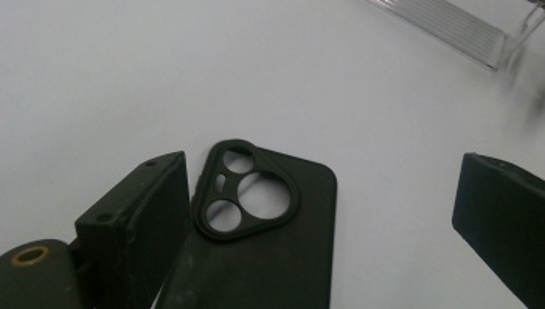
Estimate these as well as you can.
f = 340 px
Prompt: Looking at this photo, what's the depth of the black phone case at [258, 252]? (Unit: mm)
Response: 164mm.

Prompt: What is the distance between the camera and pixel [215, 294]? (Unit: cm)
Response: 14.9cm.

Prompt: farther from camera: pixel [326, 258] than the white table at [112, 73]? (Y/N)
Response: N.

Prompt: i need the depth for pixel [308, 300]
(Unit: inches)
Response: 6.1in.

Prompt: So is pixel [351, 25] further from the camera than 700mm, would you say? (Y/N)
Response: N.

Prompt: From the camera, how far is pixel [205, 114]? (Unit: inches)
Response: 8.8in.

